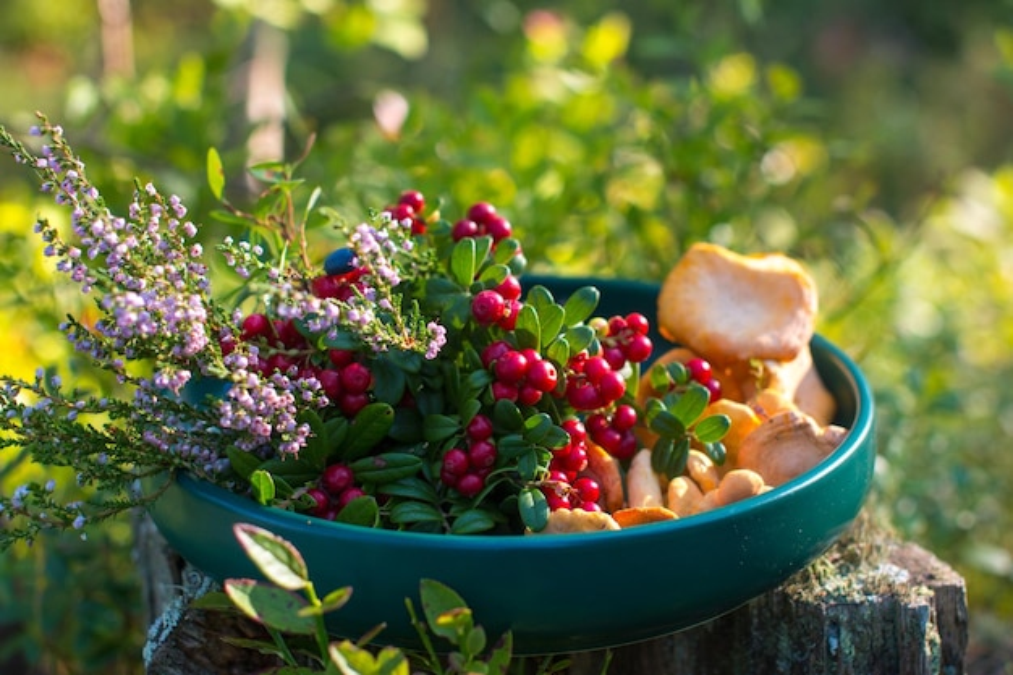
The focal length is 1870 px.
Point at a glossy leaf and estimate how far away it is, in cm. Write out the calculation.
Pixel: (271, 606)
Edges: (225, 585), (314, 627)
Size in pixels = sqrt((314 - 225)**2 + (627 - 585)**2) = 98 px
Physical size ~ 2.9 cm
Depth = focal length * physical size / size in pixels = 1870 * 2.9 / 98 = 55.3 cm
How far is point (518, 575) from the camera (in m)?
0.56
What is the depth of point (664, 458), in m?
0.64
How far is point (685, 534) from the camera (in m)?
0.56
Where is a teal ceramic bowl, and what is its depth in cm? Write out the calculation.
Pixel: (560, 565)
Edges: (172, 546), (856, 512)
Size in pixels = sqrt((856 - 172)**2 + (546 - 512)**2) = 685 px
Physical size ~ 20.9 cm
Depth = focal length * physical size / size in pixels = 1870 * 20.9 / 685 = 57.1 cm
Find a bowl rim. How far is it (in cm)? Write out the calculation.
Pixel: (563, 539)
Edges: (185, 486), (864, 442)
Size in pixels = sqrt((864 - 185)**2 + (486 - 442)**2) = 680 px
Physical size ~ 21.3 cm
Depth = focal length * physical size / size in pixels = 1870 * 21.3 / 680 = 58.6 cm
